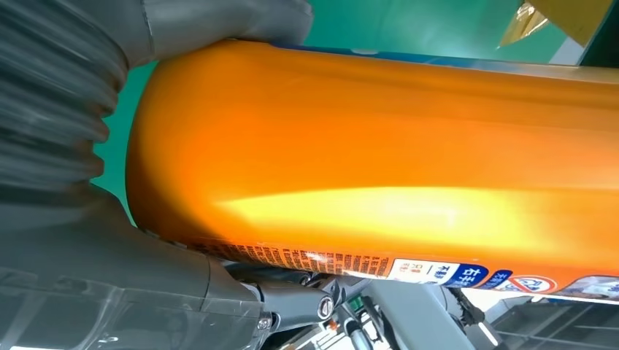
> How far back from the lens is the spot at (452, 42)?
The spot at (452, 42) sits 49.7 cm from the camera.
